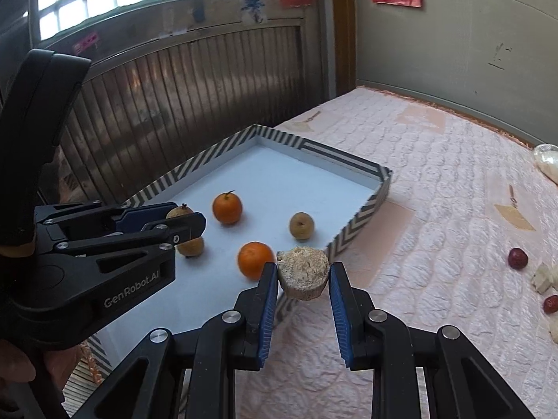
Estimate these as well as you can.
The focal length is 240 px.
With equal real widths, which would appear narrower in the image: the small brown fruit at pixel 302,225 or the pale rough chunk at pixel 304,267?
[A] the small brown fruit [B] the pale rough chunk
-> A
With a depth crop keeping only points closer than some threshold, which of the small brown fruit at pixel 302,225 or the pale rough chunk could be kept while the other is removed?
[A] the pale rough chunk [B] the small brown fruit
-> A
